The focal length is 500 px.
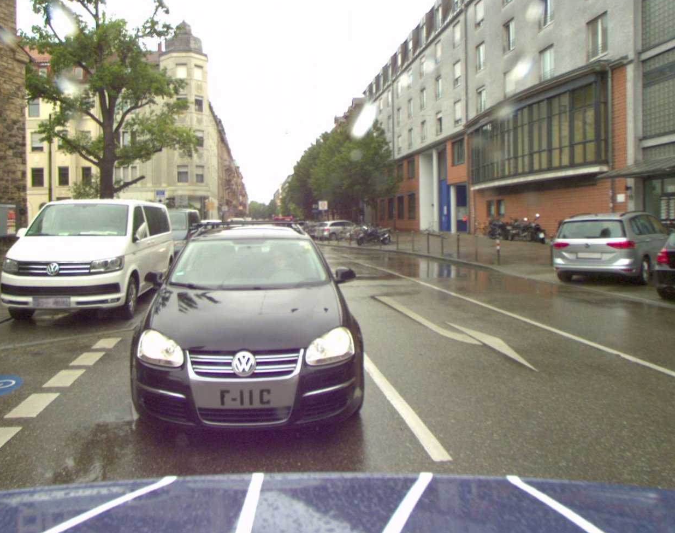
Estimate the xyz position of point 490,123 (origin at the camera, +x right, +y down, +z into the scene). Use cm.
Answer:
(831, -823, 2941)

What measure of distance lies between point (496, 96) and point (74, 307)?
29.4 meters

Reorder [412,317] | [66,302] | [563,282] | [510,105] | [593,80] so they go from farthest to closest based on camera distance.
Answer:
[510,105], [593,80], [563,282], [412,317], [66,302]

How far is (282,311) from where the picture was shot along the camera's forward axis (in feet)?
13.0

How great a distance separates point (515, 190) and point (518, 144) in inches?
98.9

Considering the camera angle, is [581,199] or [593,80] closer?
[593,80]

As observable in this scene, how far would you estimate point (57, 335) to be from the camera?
677 cm

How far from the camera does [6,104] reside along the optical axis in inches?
541

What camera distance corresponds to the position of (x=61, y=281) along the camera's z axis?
21.3 ft

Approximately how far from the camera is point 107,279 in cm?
673

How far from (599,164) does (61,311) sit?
845 inches

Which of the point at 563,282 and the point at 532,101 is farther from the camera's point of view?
the point at 532,101

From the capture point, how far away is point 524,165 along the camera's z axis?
26.2m

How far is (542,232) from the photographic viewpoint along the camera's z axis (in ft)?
82.7

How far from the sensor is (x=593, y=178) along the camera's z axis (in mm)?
22853

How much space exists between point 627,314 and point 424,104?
34914mm

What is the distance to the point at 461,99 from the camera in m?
35.7

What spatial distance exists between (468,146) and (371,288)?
25.1 m

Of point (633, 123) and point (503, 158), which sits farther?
point (503, 158)

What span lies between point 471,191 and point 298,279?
30380 millimetres

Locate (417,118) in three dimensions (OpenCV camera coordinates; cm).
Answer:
(666, -1326, 4494)

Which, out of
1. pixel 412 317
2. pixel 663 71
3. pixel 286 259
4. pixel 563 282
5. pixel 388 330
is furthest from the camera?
pixel 663 71

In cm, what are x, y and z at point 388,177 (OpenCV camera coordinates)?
(415, -821, 4581)
